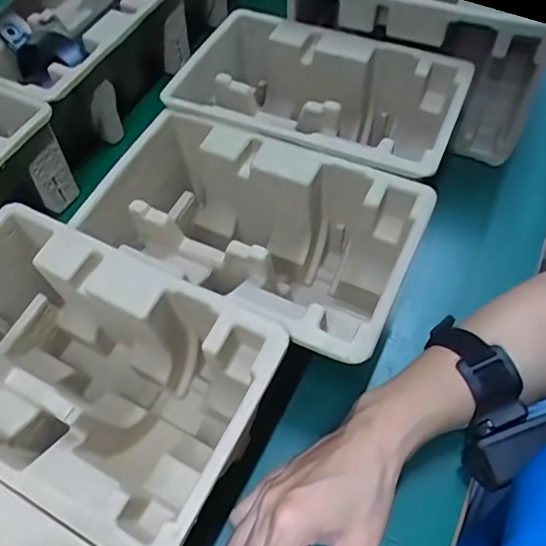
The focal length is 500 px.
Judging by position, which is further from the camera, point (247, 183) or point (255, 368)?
point (247, 183)

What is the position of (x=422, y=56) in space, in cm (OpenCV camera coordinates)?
(12.8, -18.5, 43.0)

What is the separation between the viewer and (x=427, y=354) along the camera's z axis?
0.36 m

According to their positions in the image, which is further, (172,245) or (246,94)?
(246,94)

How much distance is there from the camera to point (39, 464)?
0.27 metres

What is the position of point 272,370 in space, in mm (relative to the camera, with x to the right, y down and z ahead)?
(0, 54, 283)

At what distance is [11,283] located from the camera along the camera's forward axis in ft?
1.21

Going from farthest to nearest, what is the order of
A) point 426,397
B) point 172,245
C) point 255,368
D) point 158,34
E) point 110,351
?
point 158,34 → point 110,351 → point 172,245 → point 426,397 → point 255,368

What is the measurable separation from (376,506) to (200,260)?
197 millimetres

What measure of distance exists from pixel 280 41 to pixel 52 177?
0.24 meters

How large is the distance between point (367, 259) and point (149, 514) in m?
0.23

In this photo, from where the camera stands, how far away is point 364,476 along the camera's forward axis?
299 millimetres

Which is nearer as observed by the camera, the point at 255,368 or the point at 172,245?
the point at 255,368

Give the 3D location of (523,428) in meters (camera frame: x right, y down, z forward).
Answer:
(0.166, 0.103, 0.336)

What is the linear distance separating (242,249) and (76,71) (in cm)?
25.2

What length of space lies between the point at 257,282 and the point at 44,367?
0.569 ft

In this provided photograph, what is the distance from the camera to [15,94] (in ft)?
1.45

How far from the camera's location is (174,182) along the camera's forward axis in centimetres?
45.4

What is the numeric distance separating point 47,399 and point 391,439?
209mm

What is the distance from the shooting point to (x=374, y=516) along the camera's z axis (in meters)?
0.29

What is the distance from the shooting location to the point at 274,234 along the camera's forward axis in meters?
0.41

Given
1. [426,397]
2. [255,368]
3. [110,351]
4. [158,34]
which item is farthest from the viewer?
[158,34]

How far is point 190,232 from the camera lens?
0.44 m
